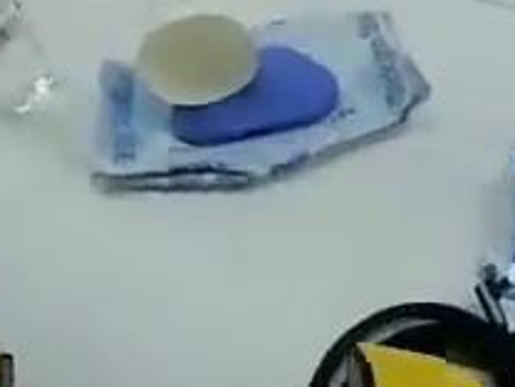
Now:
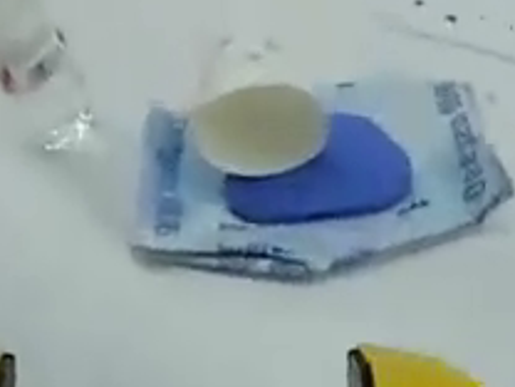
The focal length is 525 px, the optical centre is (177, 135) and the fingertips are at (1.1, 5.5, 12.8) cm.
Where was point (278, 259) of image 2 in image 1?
[223, 172]
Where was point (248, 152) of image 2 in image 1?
[191, 86]
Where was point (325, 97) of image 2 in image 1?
[257, 35]
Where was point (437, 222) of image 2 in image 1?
[363, 125]
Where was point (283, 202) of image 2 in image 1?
[223, 123]
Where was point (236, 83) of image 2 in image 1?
[173, 18]
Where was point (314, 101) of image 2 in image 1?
[241, 30]
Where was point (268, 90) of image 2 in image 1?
[202, 23]
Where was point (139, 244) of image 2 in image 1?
[99, 171]
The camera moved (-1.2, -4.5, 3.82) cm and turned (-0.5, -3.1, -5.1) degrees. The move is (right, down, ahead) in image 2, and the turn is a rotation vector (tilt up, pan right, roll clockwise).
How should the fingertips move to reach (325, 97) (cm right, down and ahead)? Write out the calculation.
In image 1: (257, 35)
Lens distortion: small
Without the rotation = (257, 35) rotated by (0.5, 3.1, 5.1) degrees = (295, 38)
Parallax in y = 38 − 97 = -59 px
Pixels from centre = 38 − 135 = -97 px
Depth = (focal length × move down − pixels from centre × move ahead) / parallax = (525 × (-4.5) − (-97) × 3.82) / (-59) = (-2362.5 − (-370.54)) / (-59) = -1991.96 / (-59) = 33.8 cm
Right of the camera ≈ 9.8 cm
Down from the camera ≈ -2.5 cm
Offset = (right, down, depth) − fingertips = (9.8, -2.5, 33.8) − (1.1, 5.5, 12.8) = (8.7, -8.0, 21.0) cm
Between the fingers? no
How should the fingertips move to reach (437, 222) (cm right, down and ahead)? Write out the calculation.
In image 1: (363, 125)
Lens distortion: too large to triangulate
Estimated depth ≈ 25.3 cm
Right of the camera ≈ 13.8 cm
Down from the camera ≈ 4.6 cm
Offset = (right, down, depth) − fingertips = (13.8, 4.6, 25.3) − (1.1, 5.5, 12.8) = (12.7, -0.9, 12.5) cm
Between the fingers? no
